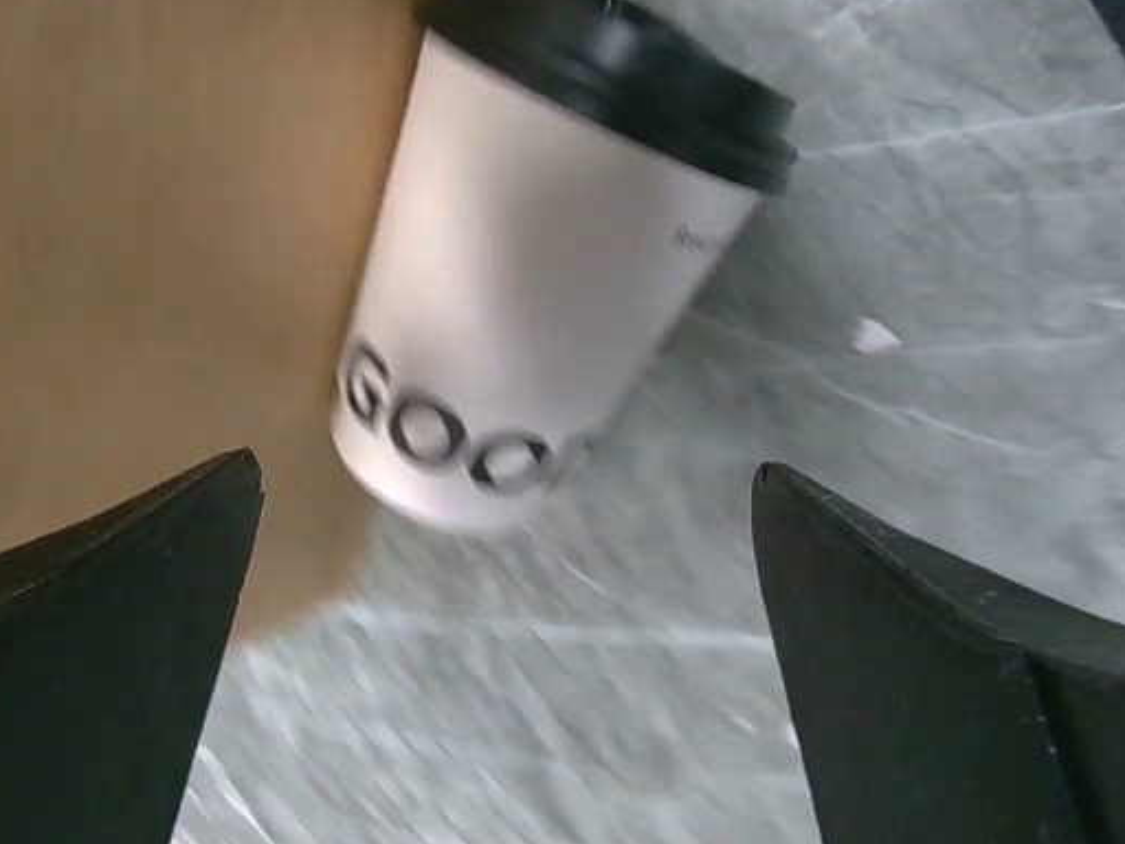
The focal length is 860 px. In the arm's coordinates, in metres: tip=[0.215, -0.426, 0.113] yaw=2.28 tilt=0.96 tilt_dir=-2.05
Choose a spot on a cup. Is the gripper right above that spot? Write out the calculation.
Cup: at (581, 157)
Spot straight below the gripper: (688, 442)
Gap right in the picture ≈ 0.008 m (as if seen from straight overhead; perspective puts the point's pixel left of the landing spot)
Gap up in the picture ≈ 0.058 m
Picture right, in the arm's axes = (cos(yaw), sin(yaw)) = (cos(2.28), sin(2.28)) = (-0.651, 0.759)
Picture up, in the arm's axes = (-sin(yaw), cos(yaw)) = (-0.759, -0.651)
Move = gap right × picture right + gap up × picture up = 0.008 × (-0.651, 0.759) + 0.058 × (-0.759, -0.651) = (-0.049, -0.032) m
New position = tip + move = (0.215, -0.426) + (-0.049, -0.032) = (0.166, -0.458) m
Length of the move = √((-0.049)² + (-0.032)²) = 0.059 m
Lined up (within 0.02 m)? 0.059 ≥ 0.02, so no
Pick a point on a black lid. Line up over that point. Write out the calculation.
Black lid: at (587, 47)
Spot straight below the gripper: (688, 442)
Gap right in the picture ≈ 0.011 m (as if seen from straight overhead; perspective puts the point's pixel left of the landing spot)
Gap up in the picture ≈ 0.076 m
Picture right, in the arm's axes = (cos(yaw), sin(yaw)) = (cos(2.28), sin(2.28)) = (-0.651, 0.759)
Picture up, in the arm's axes = (-sin(yaw), cos(yaw)) = (-0.759, -0.651)
Move = gap right × picture right + gap up × picture up = 0.011 × (-0.651, 0.759) + 0.076 × (-0.759, -0.651) = (-0.065, -0.041) m
New position = tip + move = (0.215, -0.426) + (-0.065, -0.041) = (0.150, -0.467) m
Length of the move = √((-0.065)² + (-0.041)²) = 0.077 m
Lined up before the move (within 0.02 m)? 0.077 ≥ 0.02, so no
